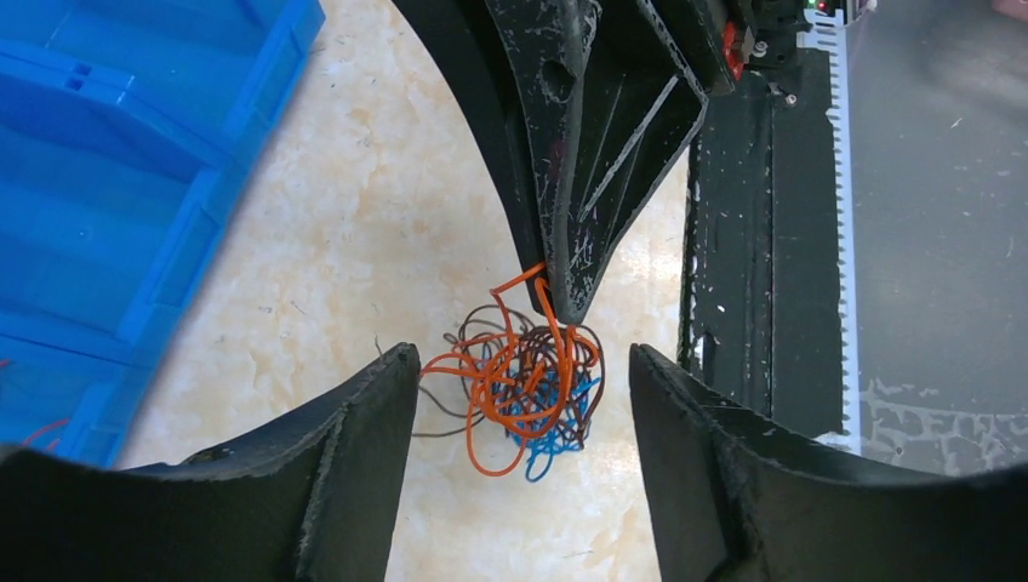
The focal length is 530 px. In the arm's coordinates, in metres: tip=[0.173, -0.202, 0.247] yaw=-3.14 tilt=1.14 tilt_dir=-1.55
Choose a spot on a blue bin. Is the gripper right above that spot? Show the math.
Blue bin: pixel (104, 260)
Going straight down, the gripper lands at: (535, 407)
Gap right in the image: about -0.327 m
Gap up in the image: about 0.105 m
Image right, in the arm's axes = (cos(yaw), sin(yaw)) = (cos(-3.14), sin(-3.14)) = (-1.000, -0.002)
Image up, in the arm's axes = (-sin(yaw), cos(yaw)) = (0.002, -1.000)
Move = gap right * image right + gap up * image up = -0.327 * (-1.000, -0.002) + 0.105 * (0.002, -1.000) = (0.327, -0.104) m
New position = tip + move = (0.173, -0.202) + (0.327, -0.104) = (0.500, -0.306) m
Distance to move = sqrt(0.327^2 + (-0.104)^2) = 0.343 m
Lined up (within 0.02 m)? 0.343 >= 0.02, so no
